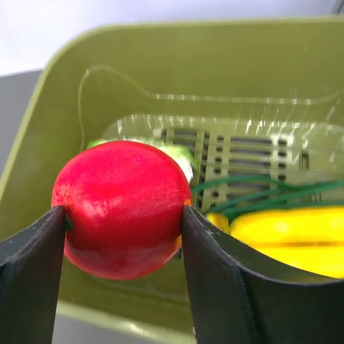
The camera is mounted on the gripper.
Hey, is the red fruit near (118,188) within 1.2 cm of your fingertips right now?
no

